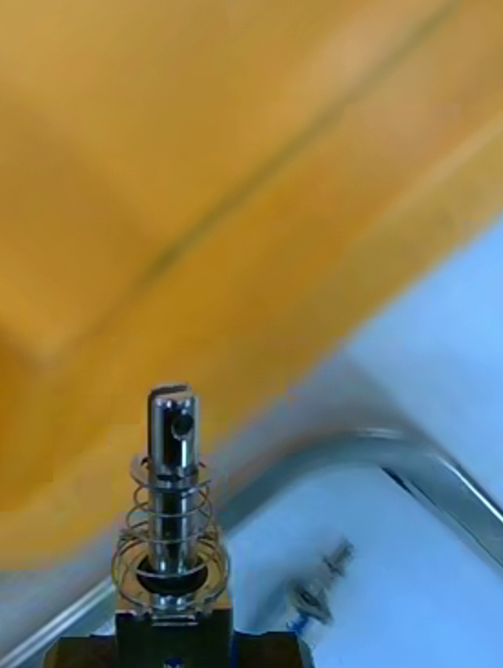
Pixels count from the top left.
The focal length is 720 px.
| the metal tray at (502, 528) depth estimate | 21.7 centimetres. |
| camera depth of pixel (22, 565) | 15.9 centimetres. |
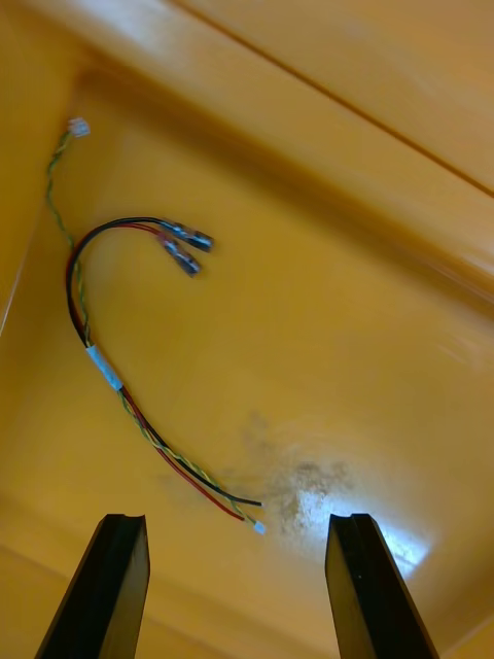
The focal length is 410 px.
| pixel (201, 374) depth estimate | 18.6 centimetres. |
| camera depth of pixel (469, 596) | 21.8 centimetres. |
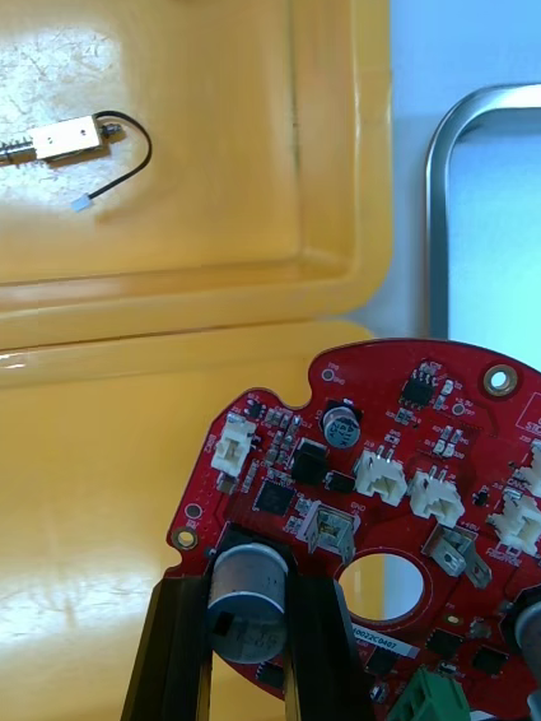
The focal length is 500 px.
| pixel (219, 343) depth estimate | 20.2 centimetres. |
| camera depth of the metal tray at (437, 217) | 25.8 centimetres. |
